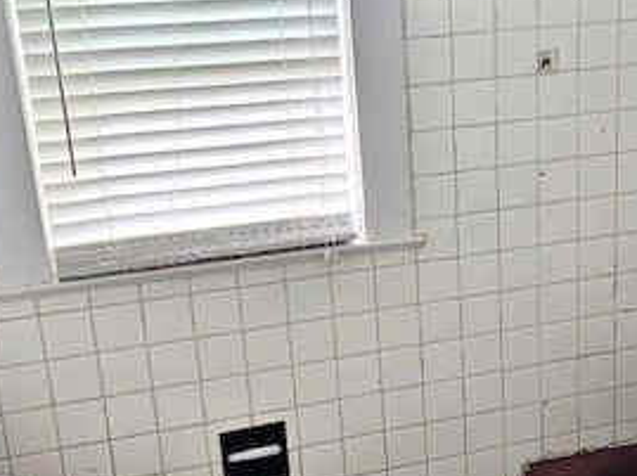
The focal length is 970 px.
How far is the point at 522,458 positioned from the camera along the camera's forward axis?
2615 mm

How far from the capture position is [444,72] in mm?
2291

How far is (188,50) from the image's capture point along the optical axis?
2.17 metres

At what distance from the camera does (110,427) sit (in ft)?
7.74

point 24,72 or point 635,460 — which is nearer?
point 24,72

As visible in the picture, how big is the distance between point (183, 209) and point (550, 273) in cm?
94

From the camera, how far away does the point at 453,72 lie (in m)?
2.29

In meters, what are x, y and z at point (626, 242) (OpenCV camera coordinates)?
(0.81, 0.01, 2.50)

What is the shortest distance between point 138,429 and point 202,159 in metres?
0.67

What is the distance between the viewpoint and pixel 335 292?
2.38m

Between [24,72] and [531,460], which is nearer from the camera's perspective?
[24,72]

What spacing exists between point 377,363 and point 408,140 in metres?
0.57

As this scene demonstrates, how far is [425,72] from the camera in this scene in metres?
2.28

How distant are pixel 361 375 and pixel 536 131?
0.75m

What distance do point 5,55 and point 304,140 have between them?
2.15 feet

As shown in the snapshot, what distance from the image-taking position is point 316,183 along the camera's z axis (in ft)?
7.62

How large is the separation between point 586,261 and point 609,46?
554mm

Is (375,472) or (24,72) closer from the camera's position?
(24,72)

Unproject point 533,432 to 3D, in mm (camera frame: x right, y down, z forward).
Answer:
(586, 528, 2597)

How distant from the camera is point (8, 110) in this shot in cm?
212

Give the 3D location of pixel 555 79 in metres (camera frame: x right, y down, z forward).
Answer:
(0.58, -0.39, 2.35)
